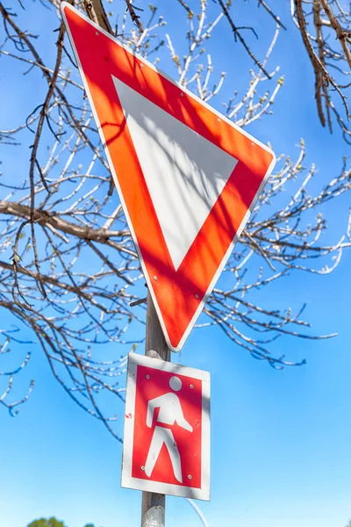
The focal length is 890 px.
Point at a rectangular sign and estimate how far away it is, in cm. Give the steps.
Position in the image: (167, 429)
Endpoints: (160, 360), (174, 494)
Size in the image = √((174 − 160)² + (494 − 360)²) = 135 px
Actual size ≈ 41.0 cm
Distance = focal length × actual size ÷ size in the image = 890 × 41.0 ÷ 135 = 270.3 cm
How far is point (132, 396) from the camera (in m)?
2.698
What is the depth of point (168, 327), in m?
2.882
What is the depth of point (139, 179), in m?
2.993
